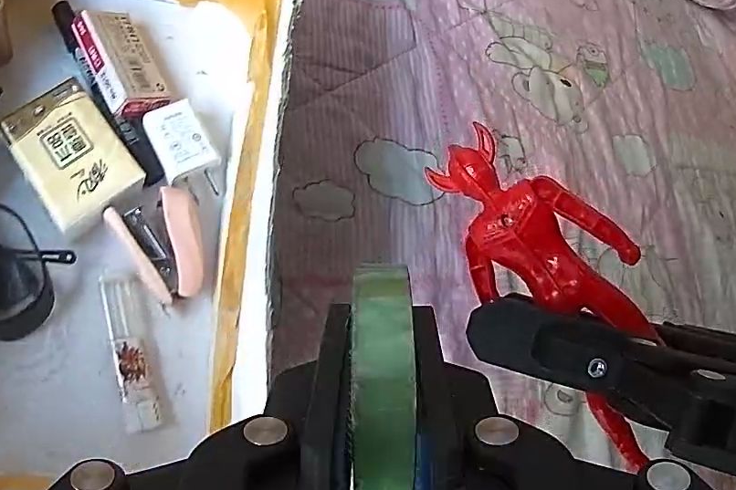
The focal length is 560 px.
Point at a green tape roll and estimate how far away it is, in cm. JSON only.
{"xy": [381, 380], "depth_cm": 8.7}
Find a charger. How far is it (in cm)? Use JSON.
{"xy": [183, 138], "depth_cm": 29.1}
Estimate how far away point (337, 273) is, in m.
0.320
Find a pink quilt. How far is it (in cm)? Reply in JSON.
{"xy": [562, 69], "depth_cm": 48.5}
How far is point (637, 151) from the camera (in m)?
0.486
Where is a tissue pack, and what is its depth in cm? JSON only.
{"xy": [70, 161], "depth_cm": 25.3}
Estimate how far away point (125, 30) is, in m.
0.303
